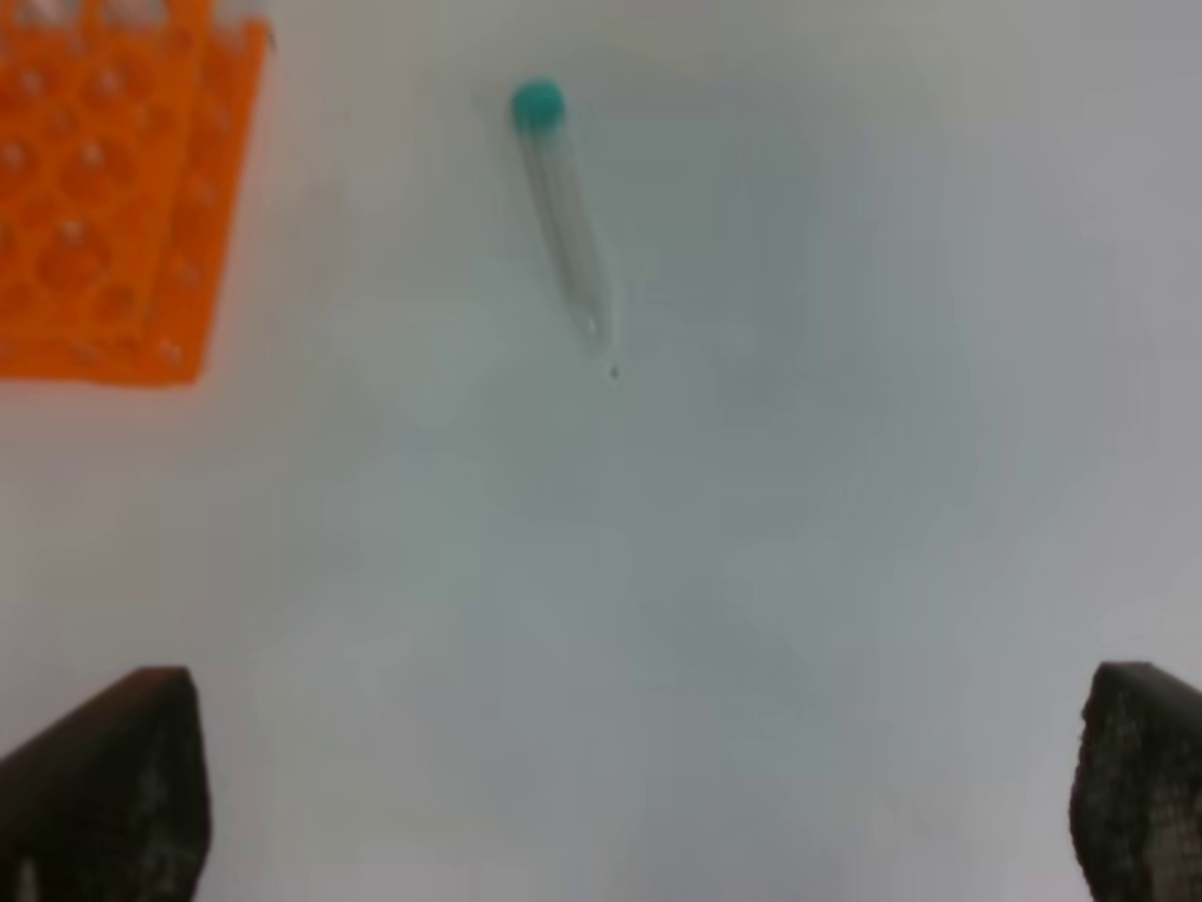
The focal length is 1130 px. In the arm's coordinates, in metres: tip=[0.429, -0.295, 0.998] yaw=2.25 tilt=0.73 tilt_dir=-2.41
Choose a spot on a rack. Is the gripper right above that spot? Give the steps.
Rack: pixel (104, 209)
Spot straight below the gripper: (655, 824)
Gap right in the image ≈ -0.192 m
Gap up in the image ≈ 0.211 m
Image right, in the arm's axes = (cos(yaw), sin(yaw)) = (cos(2.25), sin(2.25)) = (-0.628, 0.778)
Image up, in the arm's axes = (-sin(yaw), cos(yaw)) = (-0.778, -0.628)
Move = gap right * image right + gap up * image up = -0.192 * (-0.628, 0.778) + 0.211 * (-0.778, -0.628) = (-0.044, -0.282) m
Target = tip + move = (0.429, -0.295) + (-0.044, -0.282) = (0.385, -0.577) m
Distance to move = sqrt((-0.044)^2 + (-0.282)^2) = 0.285 m
Lined up (within 0.02 m)? 0.285 >= 0.02, so no
